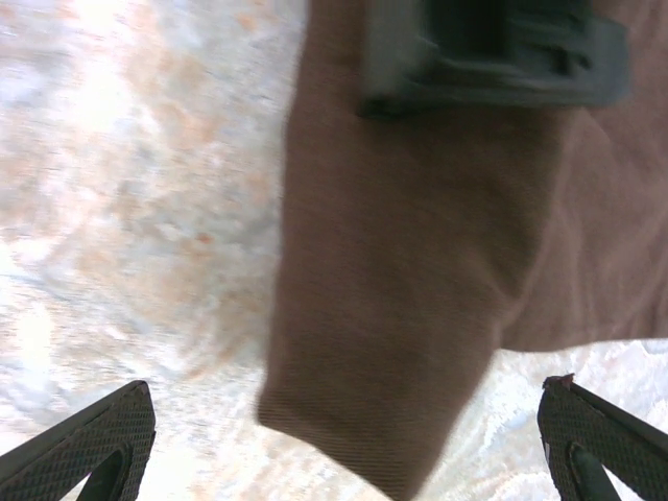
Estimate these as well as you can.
point column 327, row 286 range from camera - 5 inches
range to the table near column 126, row 209 - 6 inches
point column 357, row 62 observed depth - 6 inches
range point column 580, row 333 to the table near column 126, row 209 - 10 inches
far object point column 33, row 21 vs point column 649, row 88 - point column 649, row 88
point column 580, row 333-point column 634, row 358 closer to camera - point column 580, row 333
depth reading for point column 153, row 261 - 6 inches
